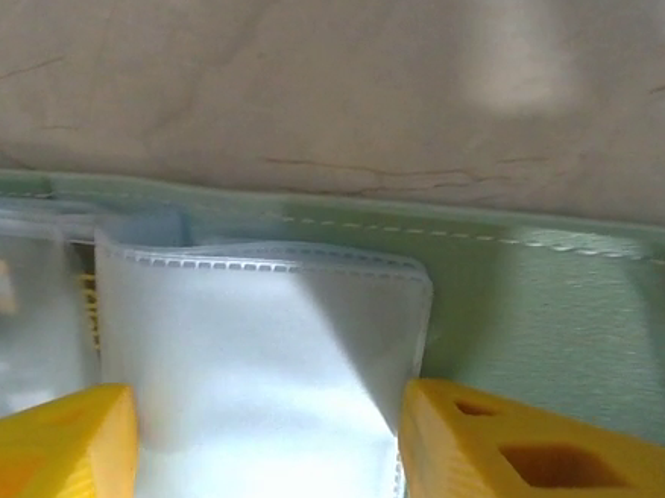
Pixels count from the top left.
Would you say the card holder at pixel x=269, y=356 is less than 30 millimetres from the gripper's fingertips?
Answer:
Yes.
